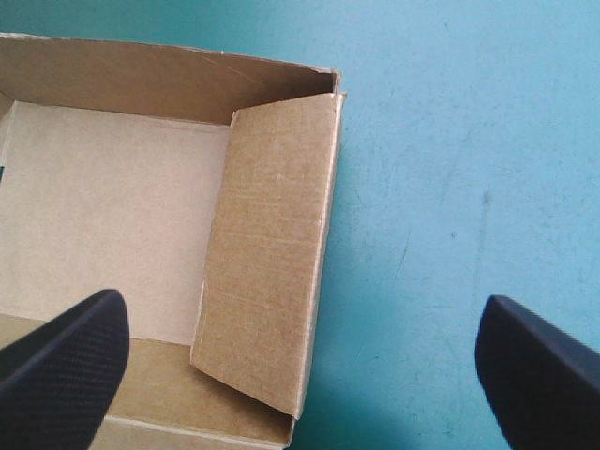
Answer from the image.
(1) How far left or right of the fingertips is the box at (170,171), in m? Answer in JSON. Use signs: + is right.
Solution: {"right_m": -0.106}
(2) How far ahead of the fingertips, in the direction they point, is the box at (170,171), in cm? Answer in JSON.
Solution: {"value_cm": 25.7}
